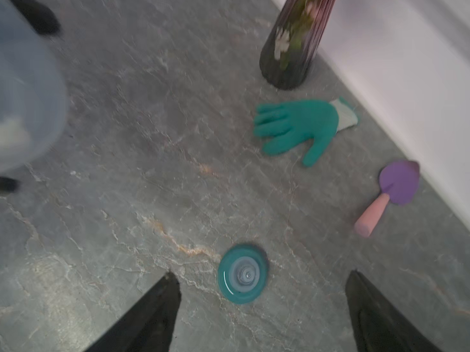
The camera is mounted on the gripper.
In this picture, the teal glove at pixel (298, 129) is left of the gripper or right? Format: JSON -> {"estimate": "right"}
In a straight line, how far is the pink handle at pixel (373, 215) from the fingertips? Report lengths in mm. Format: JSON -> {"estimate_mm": 313}
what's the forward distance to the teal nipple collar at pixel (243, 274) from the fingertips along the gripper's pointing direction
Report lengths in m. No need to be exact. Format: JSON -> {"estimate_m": 0.13}
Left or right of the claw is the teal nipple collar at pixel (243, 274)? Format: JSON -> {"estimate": "left"}
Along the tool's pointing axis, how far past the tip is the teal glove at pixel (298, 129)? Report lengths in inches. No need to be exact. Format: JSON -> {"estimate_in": 12}
